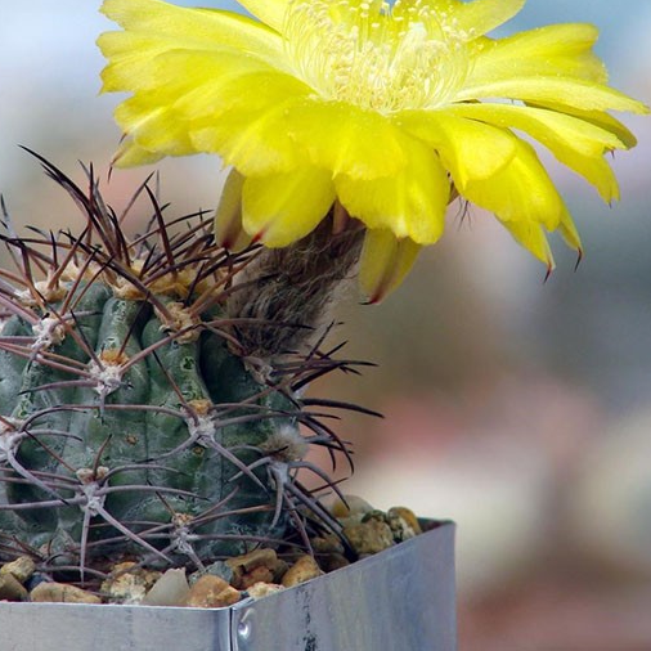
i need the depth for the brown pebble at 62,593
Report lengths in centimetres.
Approximately 22.1 cm
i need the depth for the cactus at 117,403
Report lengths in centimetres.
Approximately 23.0 cm
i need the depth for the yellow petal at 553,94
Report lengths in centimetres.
Approximately 22.6 cm
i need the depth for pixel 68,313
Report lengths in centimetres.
Approximately 23.7 cm
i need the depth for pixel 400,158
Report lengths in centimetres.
Approximately 21.0 cm
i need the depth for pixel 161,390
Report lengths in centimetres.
Approximately 23.1 cm
